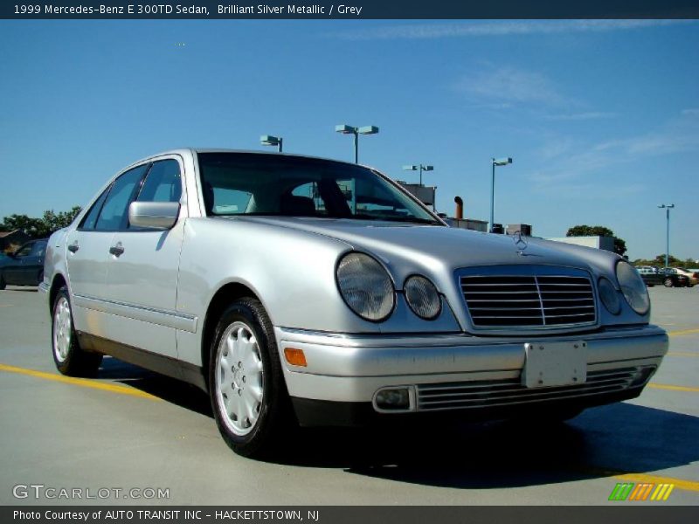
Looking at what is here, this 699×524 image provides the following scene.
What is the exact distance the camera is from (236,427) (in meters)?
3.73

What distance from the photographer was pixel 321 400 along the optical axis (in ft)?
10.6

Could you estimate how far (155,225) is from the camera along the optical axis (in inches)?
173

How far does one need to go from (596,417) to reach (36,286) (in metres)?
21.5

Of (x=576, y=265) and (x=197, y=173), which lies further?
(x=197, y=173)

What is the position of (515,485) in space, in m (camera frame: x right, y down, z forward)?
(0.72, 0.96, 3.35)

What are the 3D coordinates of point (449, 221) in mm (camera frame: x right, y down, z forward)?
(681, -276, 5293)

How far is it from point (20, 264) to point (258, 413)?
1991cm

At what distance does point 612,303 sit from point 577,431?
3.02ft

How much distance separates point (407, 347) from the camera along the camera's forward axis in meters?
3.13

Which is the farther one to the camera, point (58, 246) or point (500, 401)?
point (58, 246)

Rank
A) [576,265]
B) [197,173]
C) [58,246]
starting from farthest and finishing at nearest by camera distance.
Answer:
[58,246] → [197,173] → [576,265]

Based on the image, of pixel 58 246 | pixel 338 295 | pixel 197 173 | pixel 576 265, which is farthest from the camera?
pixel 58 246

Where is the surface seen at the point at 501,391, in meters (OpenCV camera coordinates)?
(0.65, 0.55, 3.33)

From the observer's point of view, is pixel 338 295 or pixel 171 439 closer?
pixel 338 295

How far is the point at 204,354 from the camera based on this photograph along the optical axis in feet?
13.2

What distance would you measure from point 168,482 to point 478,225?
429cm

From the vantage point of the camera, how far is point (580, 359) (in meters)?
3.52

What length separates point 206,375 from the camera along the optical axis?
405 cm

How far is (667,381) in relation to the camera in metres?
6.40

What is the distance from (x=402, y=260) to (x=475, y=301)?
37cm

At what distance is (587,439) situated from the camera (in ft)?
14.0

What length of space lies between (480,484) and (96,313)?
3.06 metres
